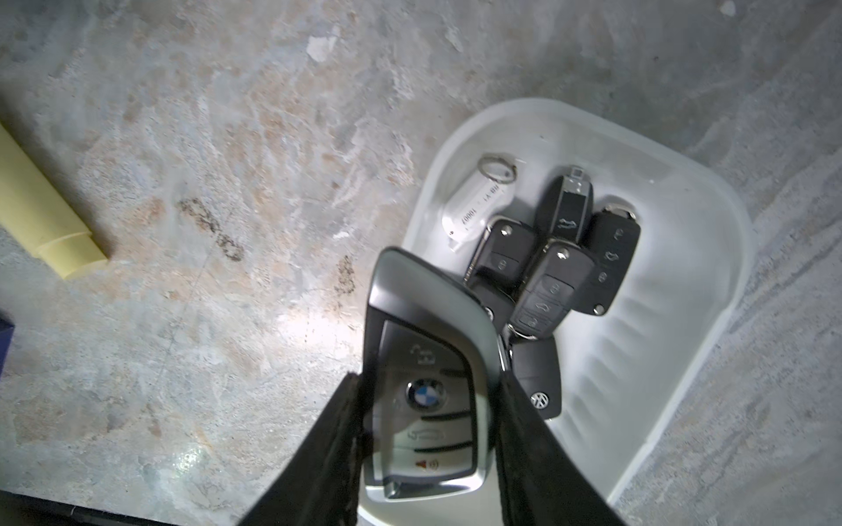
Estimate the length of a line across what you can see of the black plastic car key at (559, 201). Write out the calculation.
Physical size ≈ 3.3 cm
Opposite edges: (540, 199), (591, 207)
Size in pixels = √((591 - 540)² + (207 - 199)²) = 52 px
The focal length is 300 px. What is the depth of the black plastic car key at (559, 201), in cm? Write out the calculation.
Distance from the camera = focal length · physical size / size in pixels = 300 · 3.3 / 52 = 19.0 cm
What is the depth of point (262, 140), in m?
0.212
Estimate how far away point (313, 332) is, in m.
0.227
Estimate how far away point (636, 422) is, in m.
0.178
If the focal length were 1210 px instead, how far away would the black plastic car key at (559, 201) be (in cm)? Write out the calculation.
Distance from the camera = focal length · physical size / size in pixels = 1210 · 3.3 / 52 = 76.8 cm
